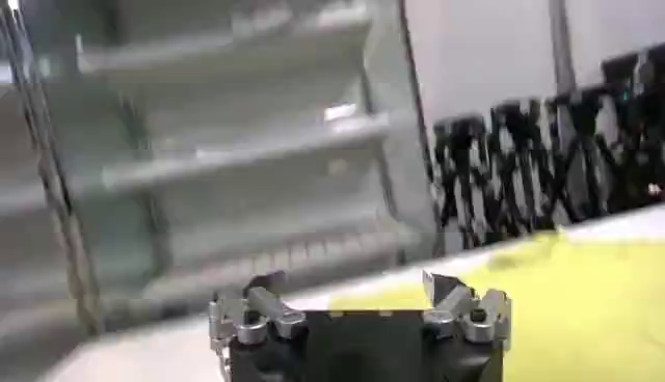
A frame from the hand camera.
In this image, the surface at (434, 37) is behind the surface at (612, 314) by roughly 4.1 ft.
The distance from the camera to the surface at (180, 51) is 3.3 ft.
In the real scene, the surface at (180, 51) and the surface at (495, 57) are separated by 4.7 ft, point to point.
